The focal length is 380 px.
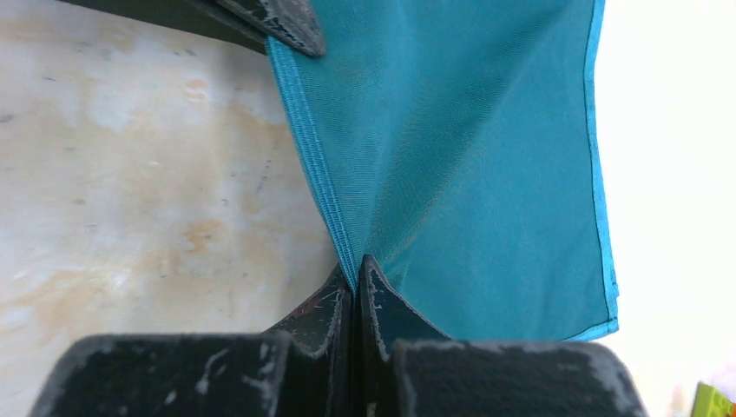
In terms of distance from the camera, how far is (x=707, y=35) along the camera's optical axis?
34.6 cm

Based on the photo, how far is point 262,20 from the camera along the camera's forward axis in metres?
0.107

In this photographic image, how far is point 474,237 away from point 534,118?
0.088 meters

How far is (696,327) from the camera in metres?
0.314

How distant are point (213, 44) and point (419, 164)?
0.105m

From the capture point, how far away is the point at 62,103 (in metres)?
0.129

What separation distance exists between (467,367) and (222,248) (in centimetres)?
13.7

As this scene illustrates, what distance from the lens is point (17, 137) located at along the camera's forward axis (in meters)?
0.124

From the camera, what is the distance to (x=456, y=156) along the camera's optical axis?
19.5 cm

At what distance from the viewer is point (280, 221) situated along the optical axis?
162 millimetres

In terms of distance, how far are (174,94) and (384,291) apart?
0.370 ft

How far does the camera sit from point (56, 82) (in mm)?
129

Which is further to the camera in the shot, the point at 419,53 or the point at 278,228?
the point at 419,53

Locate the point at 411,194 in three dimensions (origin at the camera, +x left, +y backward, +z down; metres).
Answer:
(-0.021, -0.183, -0.008)

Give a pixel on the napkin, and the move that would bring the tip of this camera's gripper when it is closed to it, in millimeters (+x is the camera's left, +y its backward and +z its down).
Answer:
(461, 148), offset (-53, -47, -53)

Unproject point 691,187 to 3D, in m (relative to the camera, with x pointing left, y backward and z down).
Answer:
(-0.280, -0.322, -0.021)

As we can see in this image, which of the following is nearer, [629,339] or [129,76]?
[129,76]

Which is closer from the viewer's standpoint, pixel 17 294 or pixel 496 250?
pixel 17 294
